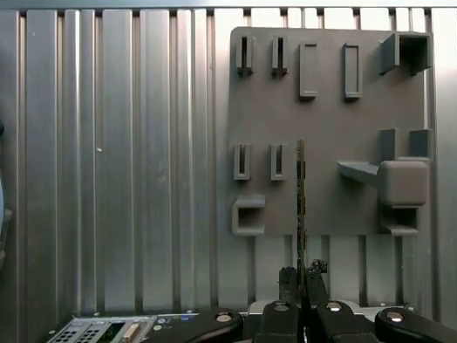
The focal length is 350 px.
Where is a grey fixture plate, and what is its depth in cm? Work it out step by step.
Pixel: (340, 124)
Opposite edges: (325, 234), (331, 30)
Span in the image = sqrt((331 - 325)**2 + (234 - 30)**2) = 204 px
Actual span ~ 21.6 cm
Distance from the camera = focal length * actual span / span in the image = 350 * 21.6 / 204 = 37.1 cm
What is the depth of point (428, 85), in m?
0.376
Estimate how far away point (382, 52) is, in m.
0.362
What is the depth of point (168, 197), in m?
0.363
